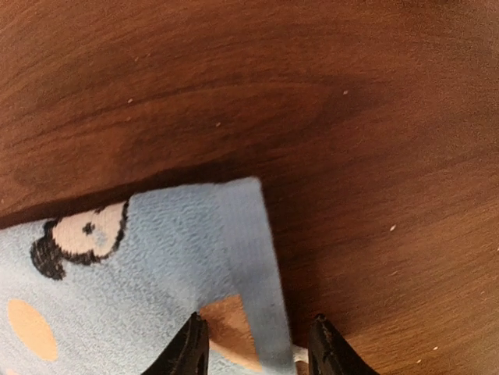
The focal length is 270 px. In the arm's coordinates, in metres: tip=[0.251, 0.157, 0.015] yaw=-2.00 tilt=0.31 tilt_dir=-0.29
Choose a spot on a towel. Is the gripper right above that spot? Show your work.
Towel: at (101, 284)
Spot straight below the gripper: (257, 327)
Gap right in the image ≈ -0.058 m
Gap up in the image ≈ 0.019 m
Image right, in the arm's axes = (cos(yaw), sin(yaw)) = (cos(-2.00), sin(-2.00)) = (-0.416, -0.909)
Image up, in the arm's axes = (-sin(yaw), cos(yaw)) = (0.909, -0.416)
Move = gap right · image right + gap up · image up = -0.058 · (-0.416, -0.909) + 0.019 · (0.909, -0.416) = (0.041, 0.045) m
Target = tip + move = (0.251, 0.157) + (0.041, 0.045) = (0.292, 0.202) m
Length of the move = √(0.041² + 0.045²) = 0.061 m
Lined up (within 0.02 m)? 0.061 ≥ 0.02, so no
